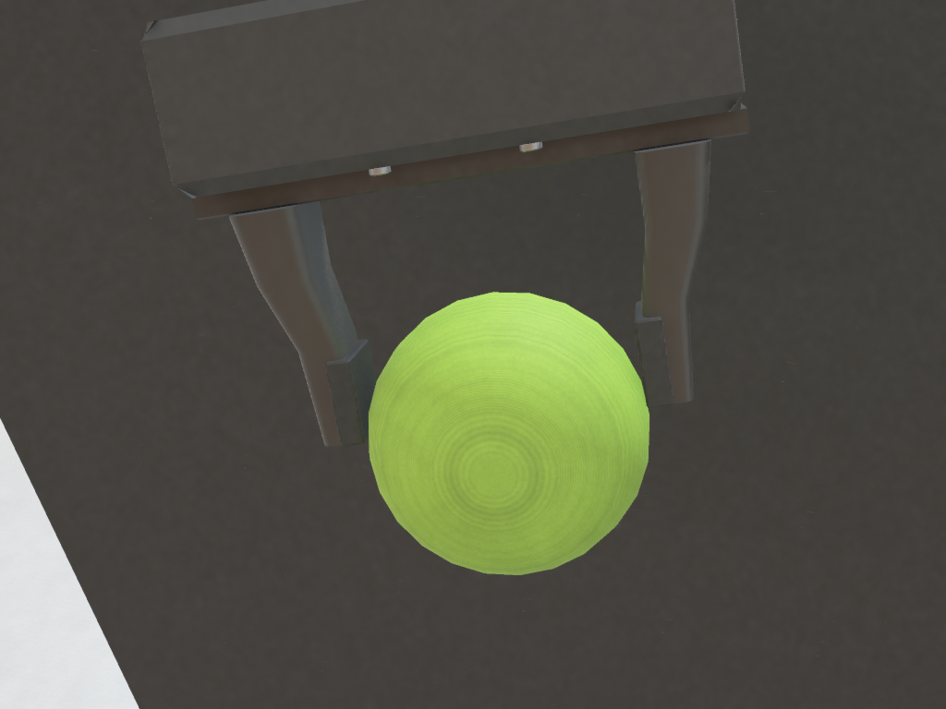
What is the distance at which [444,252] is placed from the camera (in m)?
0.474

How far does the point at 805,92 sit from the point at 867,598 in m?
0.194

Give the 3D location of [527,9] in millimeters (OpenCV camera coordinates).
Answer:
(11, -72, 274)

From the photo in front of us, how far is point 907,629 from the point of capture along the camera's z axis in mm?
476

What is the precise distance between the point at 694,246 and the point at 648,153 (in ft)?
0.077

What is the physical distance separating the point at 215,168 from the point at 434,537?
0.314 ft

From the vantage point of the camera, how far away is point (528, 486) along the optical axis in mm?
284

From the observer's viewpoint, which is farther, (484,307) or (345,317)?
(345,317)

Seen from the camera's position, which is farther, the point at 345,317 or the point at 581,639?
the point at 581,639

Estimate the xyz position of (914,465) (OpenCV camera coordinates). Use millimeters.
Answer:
(146, 37, 437)

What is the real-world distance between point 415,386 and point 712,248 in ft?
0.548

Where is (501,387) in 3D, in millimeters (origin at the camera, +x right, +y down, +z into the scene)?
(6, 7, 283)

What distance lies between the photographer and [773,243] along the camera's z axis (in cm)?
41.5

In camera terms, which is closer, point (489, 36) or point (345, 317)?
point (489, 36)

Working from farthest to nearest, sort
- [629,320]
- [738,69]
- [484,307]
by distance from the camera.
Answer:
[629,320] → [484,307] → [738,69]

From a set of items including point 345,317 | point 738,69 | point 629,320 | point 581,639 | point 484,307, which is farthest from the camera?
point 581,639

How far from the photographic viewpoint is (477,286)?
47.6 cm

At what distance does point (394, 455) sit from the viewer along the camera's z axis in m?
0.294

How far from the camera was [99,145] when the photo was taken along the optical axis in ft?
1.709

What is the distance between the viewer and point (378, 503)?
565 millimetres

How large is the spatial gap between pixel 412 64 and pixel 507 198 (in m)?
0.172

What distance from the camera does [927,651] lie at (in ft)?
1.566

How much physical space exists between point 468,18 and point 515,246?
18.6 cm
